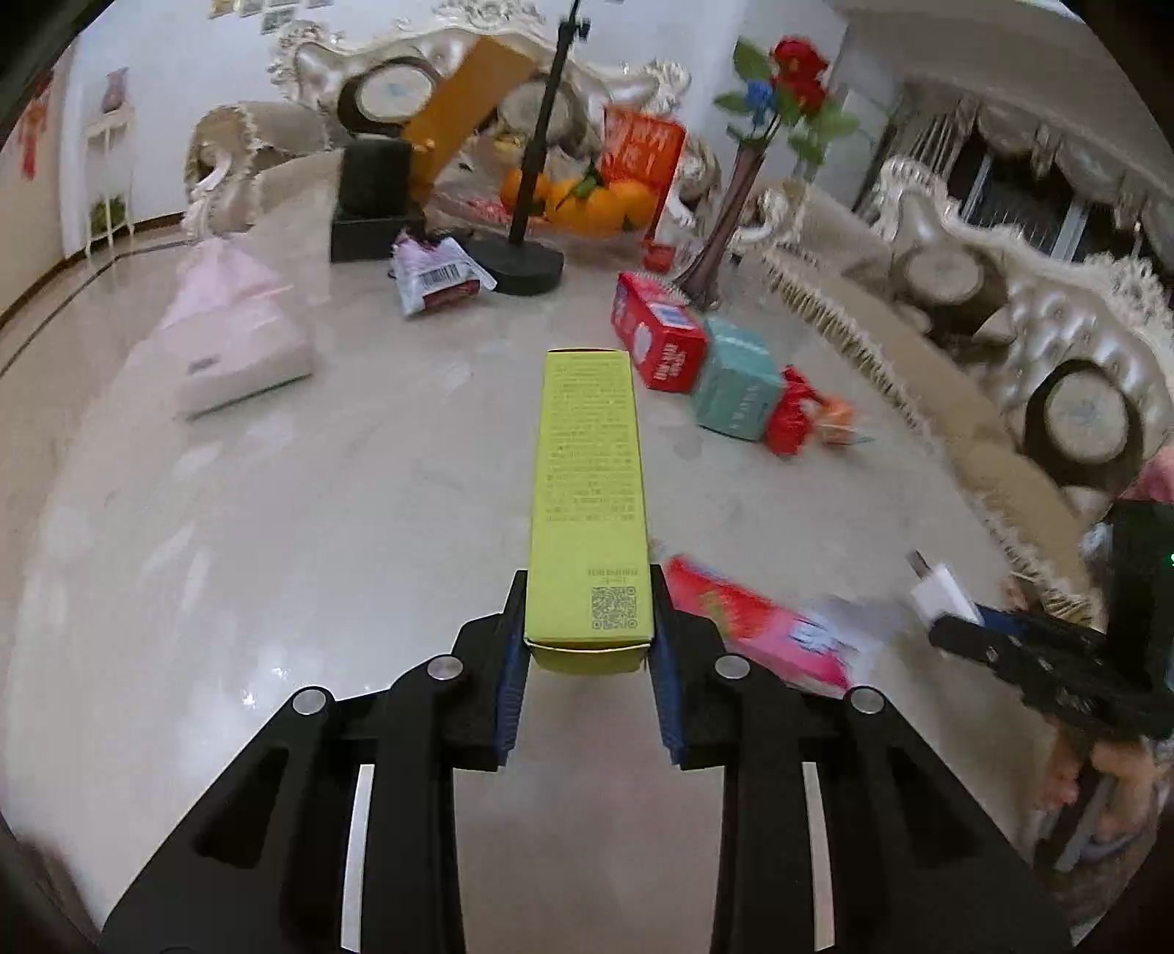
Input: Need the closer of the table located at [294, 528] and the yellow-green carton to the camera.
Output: the yellow-green carton
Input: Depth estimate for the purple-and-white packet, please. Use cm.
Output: roughly 30.4 centimetres
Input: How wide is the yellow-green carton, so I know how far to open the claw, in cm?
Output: roughly 2.8 centimetres
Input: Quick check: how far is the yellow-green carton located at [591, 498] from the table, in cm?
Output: roughly 13.6 centimetres
